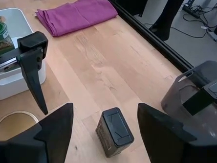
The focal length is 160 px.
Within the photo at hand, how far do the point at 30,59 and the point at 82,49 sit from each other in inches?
10.08

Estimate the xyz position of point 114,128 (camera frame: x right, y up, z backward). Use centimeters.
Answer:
(0.8, -6.9, -23.7)

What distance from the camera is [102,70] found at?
1.319 ft

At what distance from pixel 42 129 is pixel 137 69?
380 millimetres

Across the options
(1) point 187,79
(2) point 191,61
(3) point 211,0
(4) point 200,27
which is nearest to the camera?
(1) point 187,79

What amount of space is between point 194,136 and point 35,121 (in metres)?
0.179

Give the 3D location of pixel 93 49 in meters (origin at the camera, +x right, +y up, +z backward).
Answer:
(-0.044, 0.088, -0.439)

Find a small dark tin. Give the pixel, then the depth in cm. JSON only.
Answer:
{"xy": [114, 131], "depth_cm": 23.4}

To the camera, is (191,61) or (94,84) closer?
(94,84)

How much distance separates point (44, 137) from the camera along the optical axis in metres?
0.059

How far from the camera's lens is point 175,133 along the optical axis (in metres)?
0.069

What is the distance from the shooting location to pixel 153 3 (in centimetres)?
243.6

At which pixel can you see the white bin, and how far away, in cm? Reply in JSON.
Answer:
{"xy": [11, 86], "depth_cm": 28.9}

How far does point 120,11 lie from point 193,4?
8.434ft

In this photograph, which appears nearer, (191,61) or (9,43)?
(9,43)

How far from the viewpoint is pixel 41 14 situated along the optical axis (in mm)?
459

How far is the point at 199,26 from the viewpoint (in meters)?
2.258

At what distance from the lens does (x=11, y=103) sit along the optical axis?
0.307 m

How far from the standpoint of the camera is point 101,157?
0.932 feet
